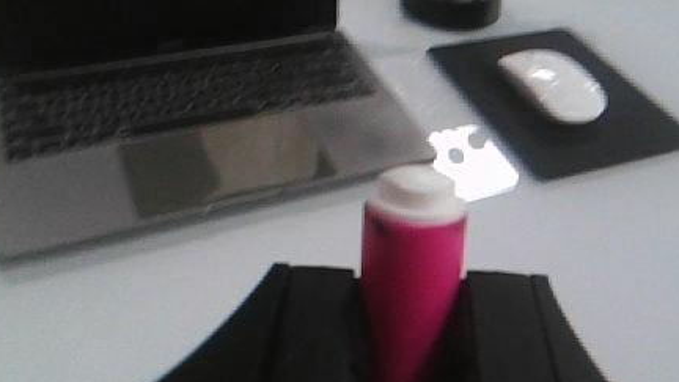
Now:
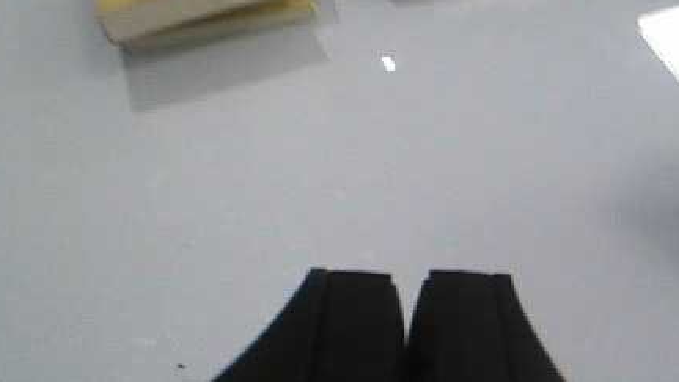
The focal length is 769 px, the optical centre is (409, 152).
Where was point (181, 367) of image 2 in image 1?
out of view
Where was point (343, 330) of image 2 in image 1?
on the gripper
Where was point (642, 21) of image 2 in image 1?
hidden
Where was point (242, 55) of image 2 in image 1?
out of view
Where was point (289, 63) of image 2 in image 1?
out of view
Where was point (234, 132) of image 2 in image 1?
out of view
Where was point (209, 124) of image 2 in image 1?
out of view
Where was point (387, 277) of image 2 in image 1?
on the gripper
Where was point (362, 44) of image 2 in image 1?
out of view
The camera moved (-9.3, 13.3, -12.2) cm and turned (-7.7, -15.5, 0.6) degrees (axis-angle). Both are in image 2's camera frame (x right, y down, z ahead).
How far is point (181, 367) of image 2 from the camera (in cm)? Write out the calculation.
Same point in image 1: out of view, so can't triangulate
Depth ≈ 40.1 cm
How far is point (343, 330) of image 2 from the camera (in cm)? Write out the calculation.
Same point in image 1: it moves with the camera, so can't triangulate
Depth ≈ 10.0 cm
